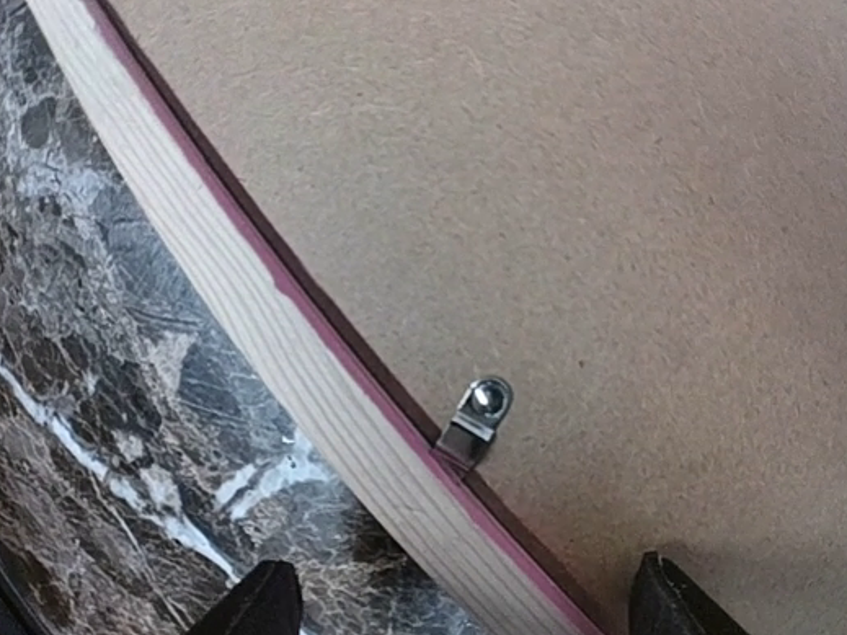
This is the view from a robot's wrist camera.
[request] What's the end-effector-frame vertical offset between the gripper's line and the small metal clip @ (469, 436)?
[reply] Up by 24 millimeters
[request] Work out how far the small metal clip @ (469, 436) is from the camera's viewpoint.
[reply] Approx. 98 millimeters
